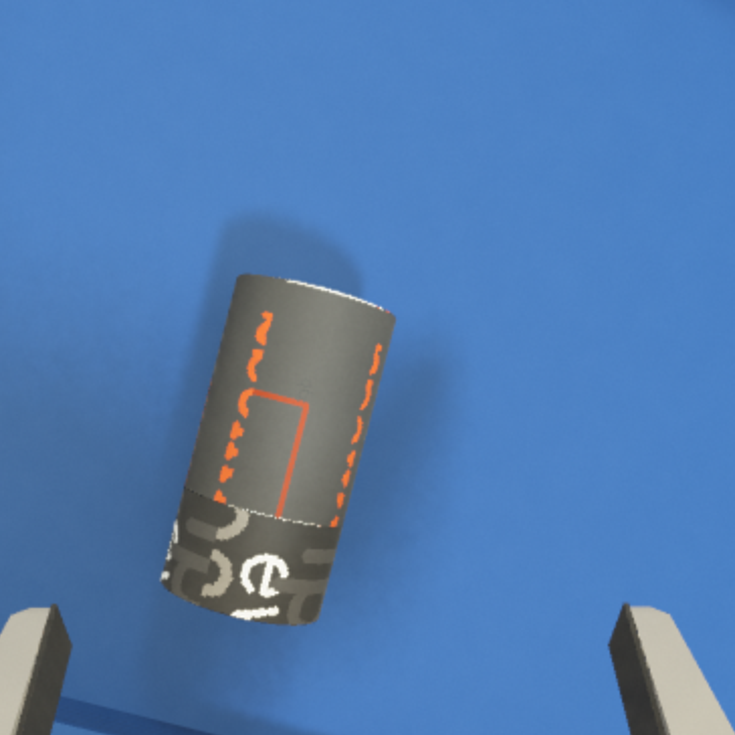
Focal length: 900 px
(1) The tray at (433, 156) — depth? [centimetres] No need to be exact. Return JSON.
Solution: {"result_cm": 16}
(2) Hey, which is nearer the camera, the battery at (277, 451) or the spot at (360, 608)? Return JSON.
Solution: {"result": "battery at (277, 451)"}
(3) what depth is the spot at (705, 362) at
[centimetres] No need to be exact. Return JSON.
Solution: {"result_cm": 18}
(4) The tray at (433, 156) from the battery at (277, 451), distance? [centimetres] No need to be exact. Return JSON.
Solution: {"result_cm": 6}
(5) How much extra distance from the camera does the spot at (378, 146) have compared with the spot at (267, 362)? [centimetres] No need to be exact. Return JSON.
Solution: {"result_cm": 3}
